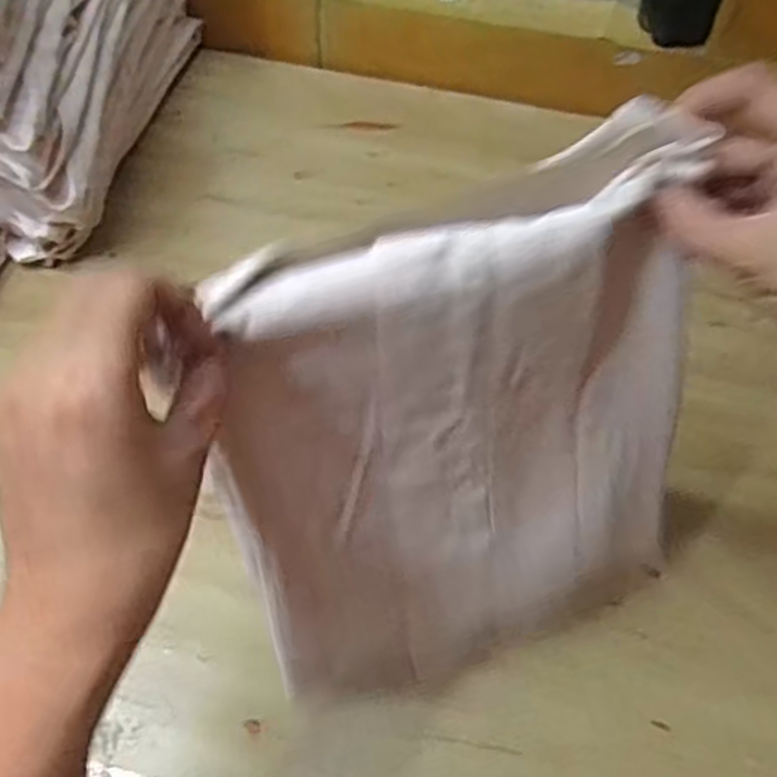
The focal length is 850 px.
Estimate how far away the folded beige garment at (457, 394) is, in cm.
36.1
